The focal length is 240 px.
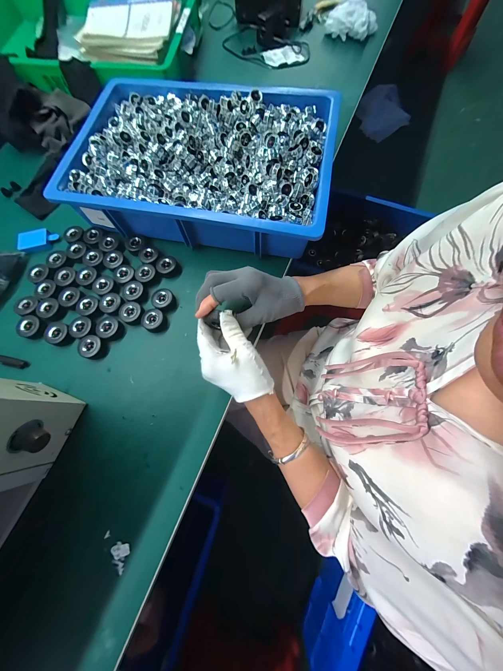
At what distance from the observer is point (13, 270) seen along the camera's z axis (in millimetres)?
428

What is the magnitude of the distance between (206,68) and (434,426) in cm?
93.2

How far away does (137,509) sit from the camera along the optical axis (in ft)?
1.05

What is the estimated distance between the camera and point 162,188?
1.315 ft

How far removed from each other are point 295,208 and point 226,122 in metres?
0.21

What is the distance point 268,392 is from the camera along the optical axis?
0.30 meters

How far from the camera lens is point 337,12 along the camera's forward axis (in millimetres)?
621

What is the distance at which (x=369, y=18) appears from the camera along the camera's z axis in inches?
23.23

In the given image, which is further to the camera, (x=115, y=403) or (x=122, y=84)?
(x=122, y=84)

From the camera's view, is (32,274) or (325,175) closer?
(325,175)

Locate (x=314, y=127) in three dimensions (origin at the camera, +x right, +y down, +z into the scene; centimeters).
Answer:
(10.6, -35.0, 39.8)

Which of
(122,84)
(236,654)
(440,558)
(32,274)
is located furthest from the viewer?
(236,654)

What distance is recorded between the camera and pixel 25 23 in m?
0.64

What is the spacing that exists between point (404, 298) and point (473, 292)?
7.6 centimetres

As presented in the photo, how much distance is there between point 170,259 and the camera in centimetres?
42.3

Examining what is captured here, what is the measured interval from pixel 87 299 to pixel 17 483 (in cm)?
26.7

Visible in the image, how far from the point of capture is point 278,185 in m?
0.39

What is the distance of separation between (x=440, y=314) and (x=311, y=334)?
294 millimetres

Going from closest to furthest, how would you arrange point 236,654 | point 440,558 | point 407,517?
point 440,558
point 407,517
point 236,654

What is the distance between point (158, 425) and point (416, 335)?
35.7cm

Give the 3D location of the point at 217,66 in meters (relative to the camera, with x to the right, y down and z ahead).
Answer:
(-0.090, -0.711, 0.626)

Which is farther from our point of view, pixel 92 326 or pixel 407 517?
pixel 92 326

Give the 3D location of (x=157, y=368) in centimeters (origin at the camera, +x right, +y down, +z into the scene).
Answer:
(-15.2, 5.2, 37.9)
